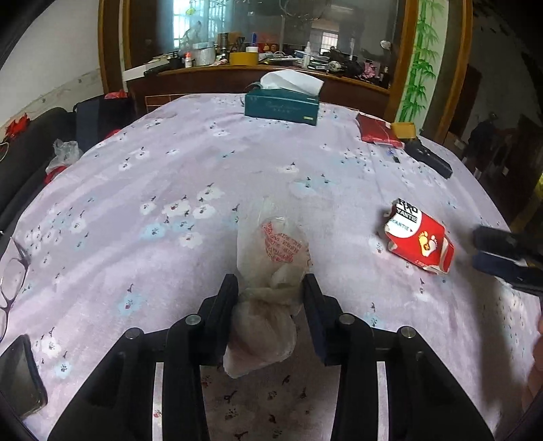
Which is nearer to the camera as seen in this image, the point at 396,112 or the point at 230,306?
the point at 230,306

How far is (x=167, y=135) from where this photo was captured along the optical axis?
1.021 feet

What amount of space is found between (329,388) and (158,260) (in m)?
0.157

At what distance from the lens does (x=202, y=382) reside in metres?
0.095

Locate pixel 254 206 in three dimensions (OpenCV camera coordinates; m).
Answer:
(-0.009, -0.011, 0.125)

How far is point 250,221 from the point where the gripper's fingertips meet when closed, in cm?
4.1

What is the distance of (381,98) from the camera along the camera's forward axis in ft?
1.910

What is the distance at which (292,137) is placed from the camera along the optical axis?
321mm

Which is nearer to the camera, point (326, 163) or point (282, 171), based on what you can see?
point (282, 171)

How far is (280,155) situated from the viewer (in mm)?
274

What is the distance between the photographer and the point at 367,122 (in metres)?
0.394

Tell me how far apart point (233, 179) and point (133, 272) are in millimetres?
144

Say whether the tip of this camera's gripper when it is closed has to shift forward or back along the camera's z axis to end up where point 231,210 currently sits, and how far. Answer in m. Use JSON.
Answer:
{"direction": "forward", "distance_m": 0.064}

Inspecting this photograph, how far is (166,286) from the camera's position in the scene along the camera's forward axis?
13.7 cm

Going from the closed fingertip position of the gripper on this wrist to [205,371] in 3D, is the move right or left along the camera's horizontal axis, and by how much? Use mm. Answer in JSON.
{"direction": "left", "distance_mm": 39}

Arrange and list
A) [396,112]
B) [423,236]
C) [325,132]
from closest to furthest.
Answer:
[423,236], [325,132], [396,112]

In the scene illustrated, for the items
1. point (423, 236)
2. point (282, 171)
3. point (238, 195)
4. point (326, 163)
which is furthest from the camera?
point (326, 163)

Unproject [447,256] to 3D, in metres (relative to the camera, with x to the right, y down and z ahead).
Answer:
(0.180, 0.032, 0.152)

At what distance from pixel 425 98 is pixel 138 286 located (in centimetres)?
110.3

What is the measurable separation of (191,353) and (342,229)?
16.5 cm

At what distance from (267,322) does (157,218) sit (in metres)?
0.151

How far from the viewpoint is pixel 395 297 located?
0.462 ft

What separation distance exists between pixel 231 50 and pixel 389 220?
2.949 ft

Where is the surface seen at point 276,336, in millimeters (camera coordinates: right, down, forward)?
(3, 52, 89)

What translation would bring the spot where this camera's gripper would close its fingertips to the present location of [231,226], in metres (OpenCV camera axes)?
(-0.033, -0.034, 0.051)

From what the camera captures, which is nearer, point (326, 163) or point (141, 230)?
point (141, 230)

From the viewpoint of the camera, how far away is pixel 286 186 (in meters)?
0.226
